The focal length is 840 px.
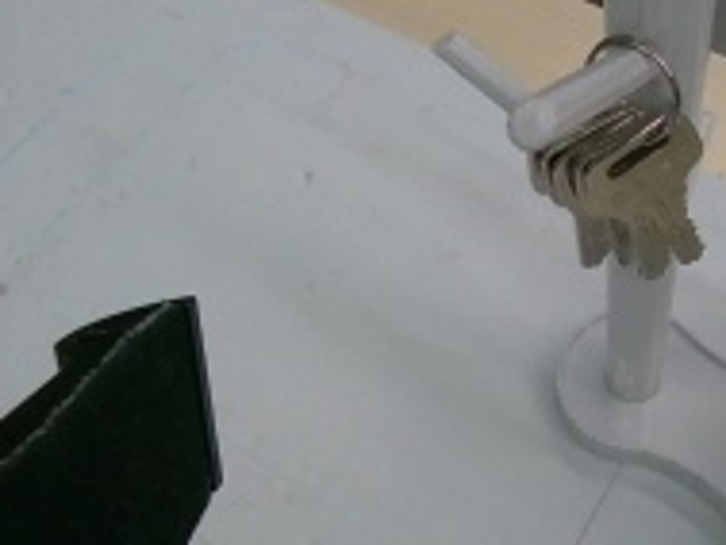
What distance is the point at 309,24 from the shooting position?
45.2cm

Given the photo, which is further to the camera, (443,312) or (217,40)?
(217,40)

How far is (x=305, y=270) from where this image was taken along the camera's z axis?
1.229 feet

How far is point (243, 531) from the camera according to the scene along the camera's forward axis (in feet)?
1.055

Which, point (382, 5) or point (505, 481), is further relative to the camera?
point (382, 5)

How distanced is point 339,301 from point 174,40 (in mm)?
194

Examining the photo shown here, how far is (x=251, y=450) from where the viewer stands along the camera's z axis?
0.338 meters

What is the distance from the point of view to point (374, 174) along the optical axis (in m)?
0.391

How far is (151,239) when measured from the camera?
40.4 cm

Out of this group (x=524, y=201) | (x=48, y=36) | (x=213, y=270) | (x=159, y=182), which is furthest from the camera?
(x=48, y=36)

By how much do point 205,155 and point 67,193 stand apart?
68 millimetres

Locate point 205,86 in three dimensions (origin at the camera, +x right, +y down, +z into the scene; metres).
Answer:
(-0.077, -0.094, 0.447)

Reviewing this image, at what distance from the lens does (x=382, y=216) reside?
1.242 feet

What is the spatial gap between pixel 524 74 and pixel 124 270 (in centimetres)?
20.9

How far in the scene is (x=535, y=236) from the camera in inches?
13.90

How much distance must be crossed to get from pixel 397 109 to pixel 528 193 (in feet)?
0.271

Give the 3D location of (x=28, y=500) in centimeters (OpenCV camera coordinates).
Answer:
(-2.4, 1.7, 6.7)
